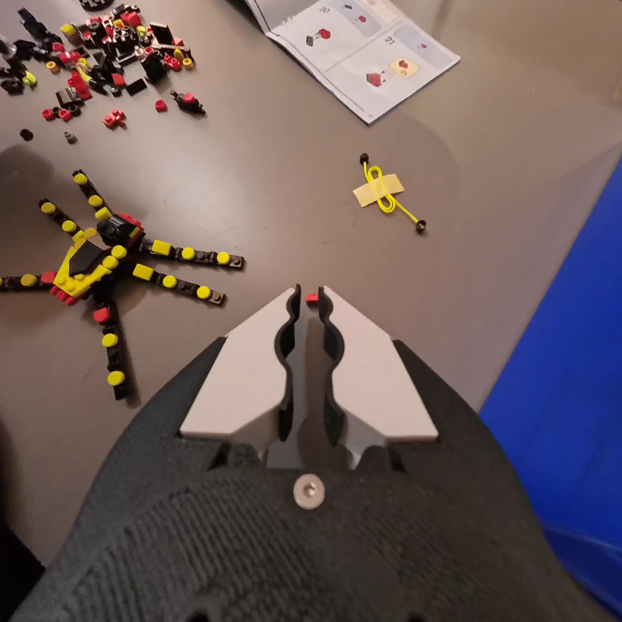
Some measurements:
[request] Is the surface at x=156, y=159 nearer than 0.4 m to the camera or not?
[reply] yes
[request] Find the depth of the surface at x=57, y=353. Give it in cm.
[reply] 16.6
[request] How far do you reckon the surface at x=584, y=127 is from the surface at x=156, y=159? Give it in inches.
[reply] 12.9
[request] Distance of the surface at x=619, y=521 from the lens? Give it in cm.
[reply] 6.2
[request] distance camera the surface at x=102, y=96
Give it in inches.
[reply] 8.6
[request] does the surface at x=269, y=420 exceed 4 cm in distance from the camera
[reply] yes
